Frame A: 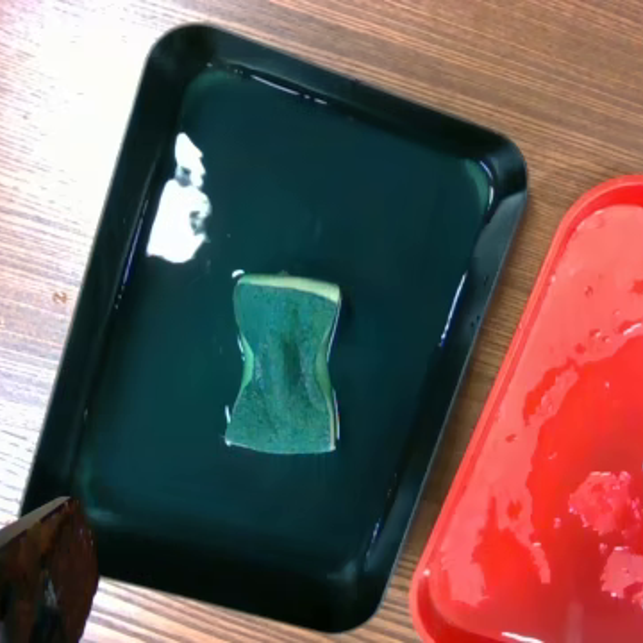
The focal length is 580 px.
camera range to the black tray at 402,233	31.5 centimetres.
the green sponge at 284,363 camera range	29.1 centimetres.
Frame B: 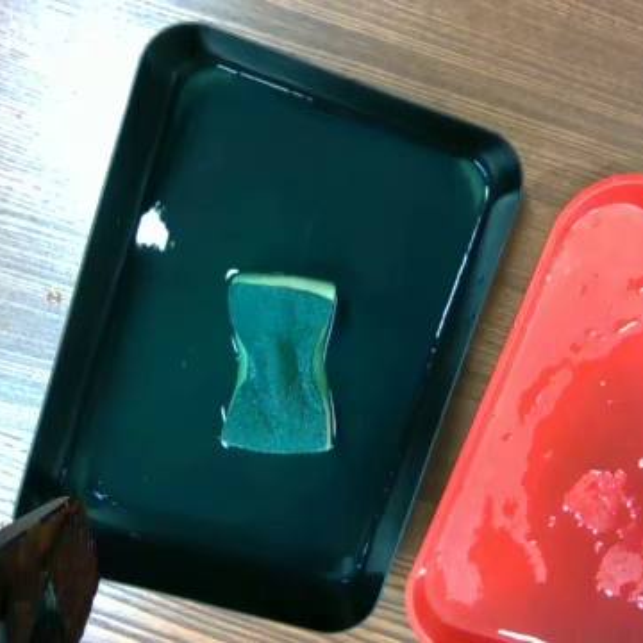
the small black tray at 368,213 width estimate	19.6 centimetres.
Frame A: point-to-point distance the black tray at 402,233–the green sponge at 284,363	9.4 centimetres.
